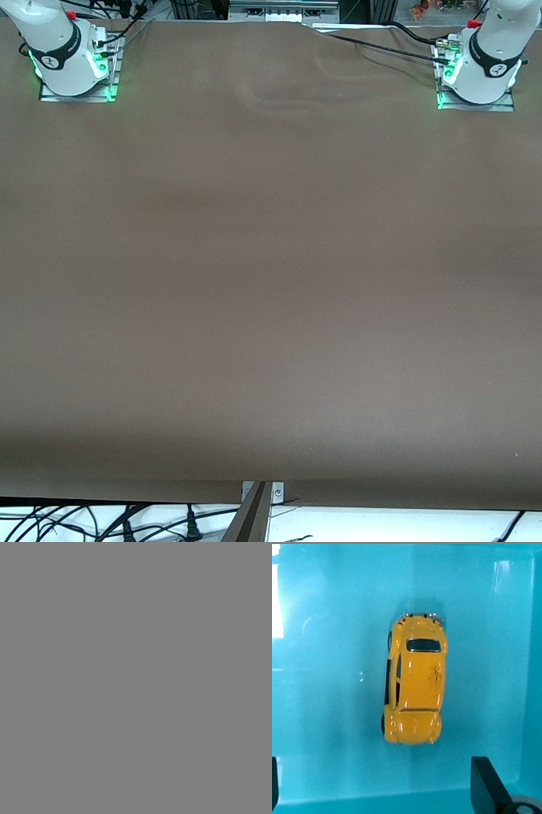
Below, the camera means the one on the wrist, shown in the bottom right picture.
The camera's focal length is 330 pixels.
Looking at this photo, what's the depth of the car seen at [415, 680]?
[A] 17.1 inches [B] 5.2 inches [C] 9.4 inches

C

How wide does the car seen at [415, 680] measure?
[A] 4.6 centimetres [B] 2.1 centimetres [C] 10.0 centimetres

A

